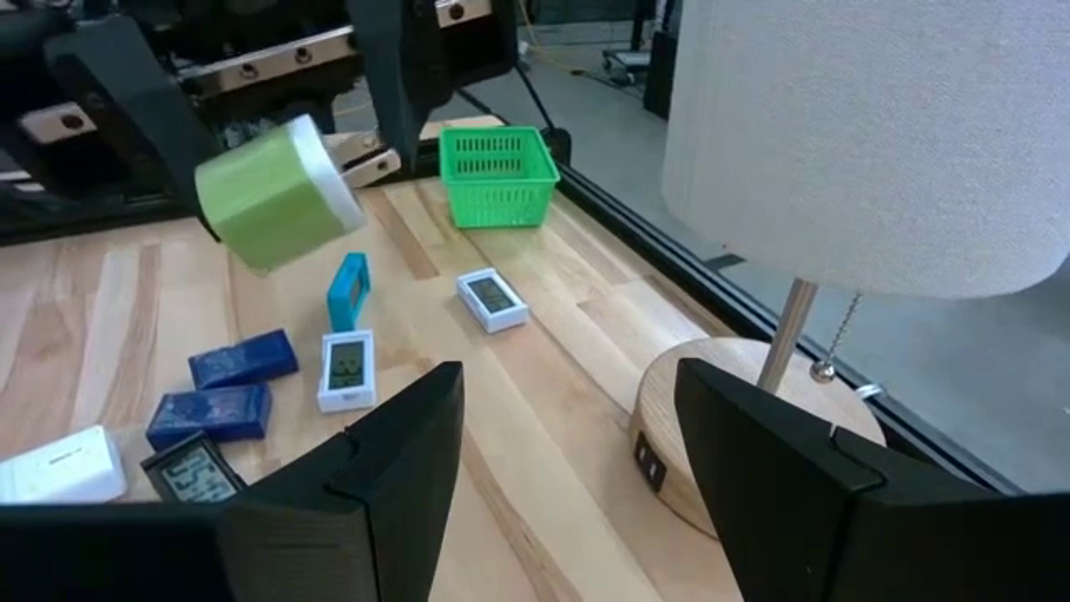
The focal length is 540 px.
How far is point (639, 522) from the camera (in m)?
0.297
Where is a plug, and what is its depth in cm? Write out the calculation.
Pixel: (275, 191)
Endpoints: (213, 230), (337, 167)
Apparent size = sqrt((337 - 213)^2 + (230 - 167)^2) = 139 px
Physical size: about 3.5 cm
Distance from the camera = focal length * physical size / apparent size = 540 * 3.5 / 139 = 13.6 cm
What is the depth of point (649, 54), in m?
3.729
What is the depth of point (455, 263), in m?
0.500
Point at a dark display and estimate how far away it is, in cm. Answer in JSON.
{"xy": [203, 474], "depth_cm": 29.5}
